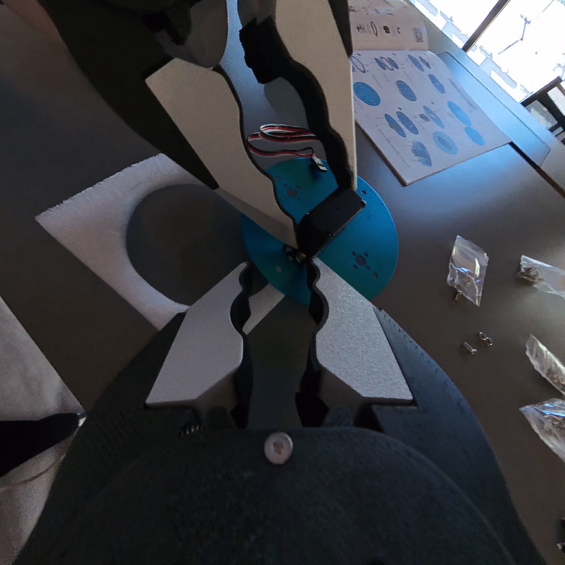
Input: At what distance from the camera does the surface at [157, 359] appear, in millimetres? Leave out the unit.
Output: 74
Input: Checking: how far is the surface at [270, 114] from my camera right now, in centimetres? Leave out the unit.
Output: 22.7
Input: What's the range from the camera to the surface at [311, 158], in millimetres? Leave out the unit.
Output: 181
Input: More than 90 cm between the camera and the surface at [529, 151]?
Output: no
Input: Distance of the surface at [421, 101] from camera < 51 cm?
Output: yes
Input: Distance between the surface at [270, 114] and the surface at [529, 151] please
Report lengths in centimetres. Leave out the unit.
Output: 44.3
